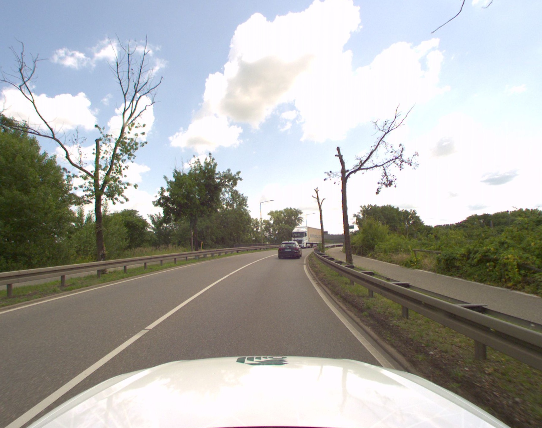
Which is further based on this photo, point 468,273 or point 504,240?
point 468,273

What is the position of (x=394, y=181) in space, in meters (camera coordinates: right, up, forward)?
(4.94, 1.27, 12.73)

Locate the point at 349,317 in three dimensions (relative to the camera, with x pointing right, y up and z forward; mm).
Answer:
(1532, -2013, 5953)

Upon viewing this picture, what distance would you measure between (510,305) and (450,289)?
209 cm

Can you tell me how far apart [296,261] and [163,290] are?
1354 cm

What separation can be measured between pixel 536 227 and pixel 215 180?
71.5 ft

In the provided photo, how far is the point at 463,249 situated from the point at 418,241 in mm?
5522

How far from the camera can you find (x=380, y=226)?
22.7m

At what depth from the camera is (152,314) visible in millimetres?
6173

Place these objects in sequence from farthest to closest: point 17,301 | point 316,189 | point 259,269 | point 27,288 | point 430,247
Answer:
point 316,189, point 259,269, point 430,247, point 27,288, point 17,301

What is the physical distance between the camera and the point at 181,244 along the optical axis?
37.1 meters

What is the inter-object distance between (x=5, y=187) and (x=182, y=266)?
34.1 ft

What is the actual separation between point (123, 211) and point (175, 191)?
1303cm

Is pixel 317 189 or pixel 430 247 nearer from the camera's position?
pixel 430 247

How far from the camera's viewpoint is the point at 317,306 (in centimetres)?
710

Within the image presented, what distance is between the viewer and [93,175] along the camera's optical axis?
1342cm

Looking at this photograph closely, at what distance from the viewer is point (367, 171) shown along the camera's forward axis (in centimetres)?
1236

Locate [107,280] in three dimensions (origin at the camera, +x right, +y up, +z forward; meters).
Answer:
(-6.23, -2.49, 11.22)

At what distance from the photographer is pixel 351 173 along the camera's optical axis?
501 inches

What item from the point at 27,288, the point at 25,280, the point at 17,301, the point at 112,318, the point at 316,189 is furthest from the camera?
the point at 316,189

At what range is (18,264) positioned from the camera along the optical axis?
48.0 ft

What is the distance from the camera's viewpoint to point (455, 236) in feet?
45.6

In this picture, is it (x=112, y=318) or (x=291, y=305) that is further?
(x=291, y=305)
